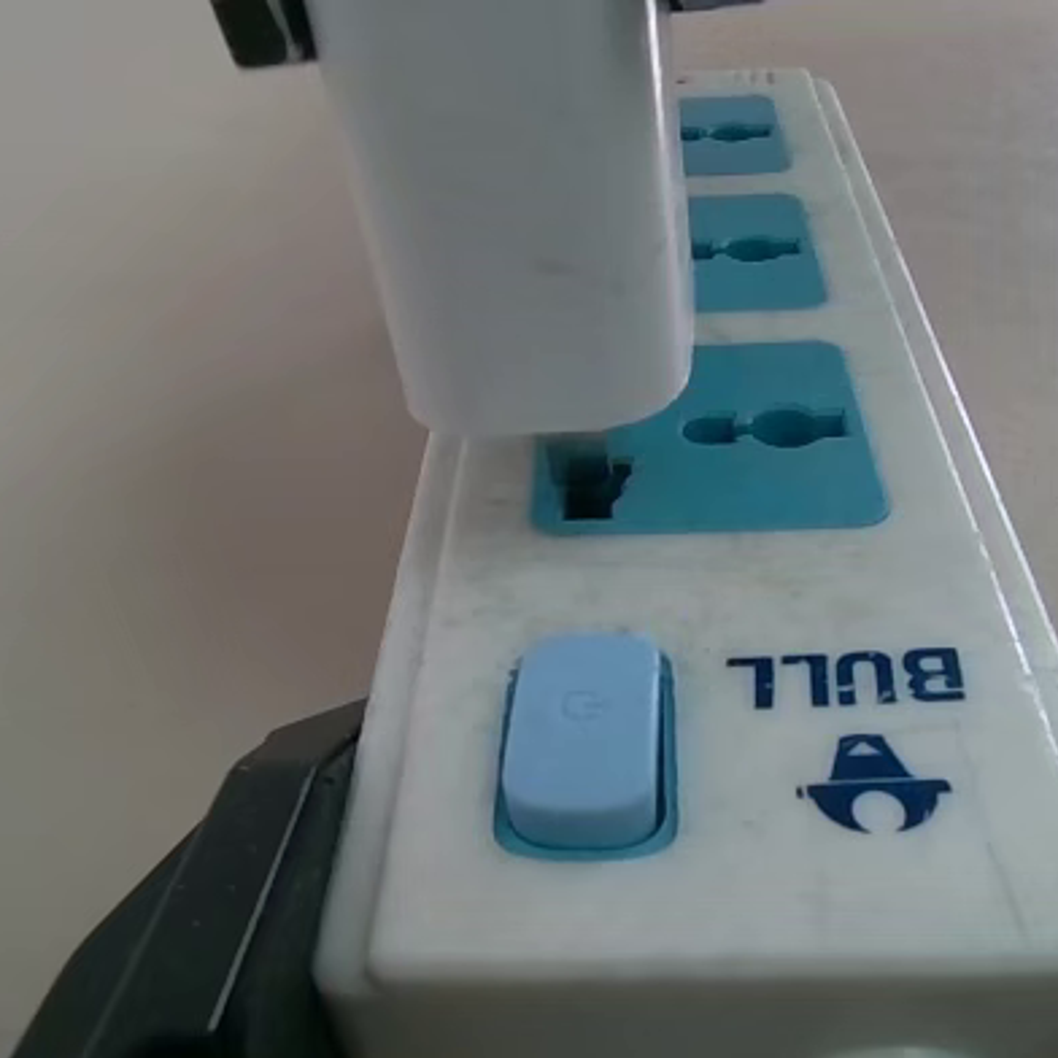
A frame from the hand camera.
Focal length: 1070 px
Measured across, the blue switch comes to 1.1 cm.
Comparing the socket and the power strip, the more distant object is the socket.
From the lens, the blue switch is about 7.5 cm away.
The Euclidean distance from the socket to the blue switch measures 4.6 cm.
